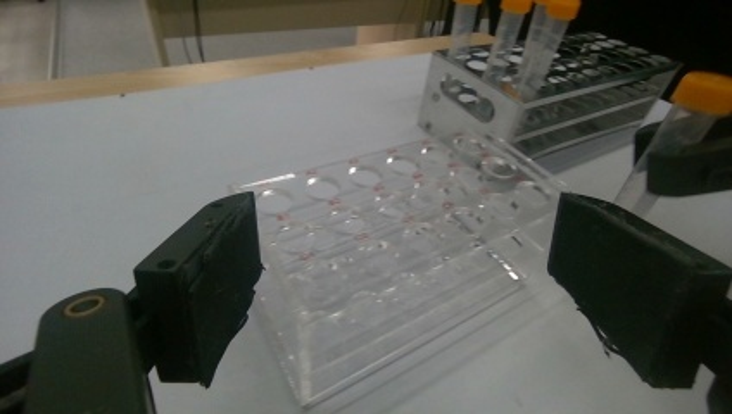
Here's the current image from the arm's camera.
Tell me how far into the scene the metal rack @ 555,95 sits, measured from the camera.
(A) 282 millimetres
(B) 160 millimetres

(A) 282 millimetres

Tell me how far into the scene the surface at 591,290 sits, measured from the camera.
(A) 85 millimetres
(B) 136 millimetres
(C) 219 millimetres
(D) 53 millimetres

(A) 85 millimetres

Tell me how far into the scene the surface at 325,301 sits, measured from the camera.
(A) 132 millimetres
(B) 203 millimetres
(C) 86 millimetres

(A) 132 millimetres

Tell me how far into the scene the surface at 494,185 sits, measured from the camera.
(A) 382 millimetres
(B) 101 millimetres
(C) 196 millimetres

(C) 196 millimetres

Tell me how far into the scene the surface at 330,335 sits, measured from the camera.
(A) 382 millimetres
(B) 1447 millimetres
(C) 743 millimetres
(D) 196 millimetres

(D) 196 millimetres

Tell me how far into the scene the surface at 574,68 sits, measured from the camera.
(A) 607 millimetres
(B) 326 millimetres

(B) 326 millimetres

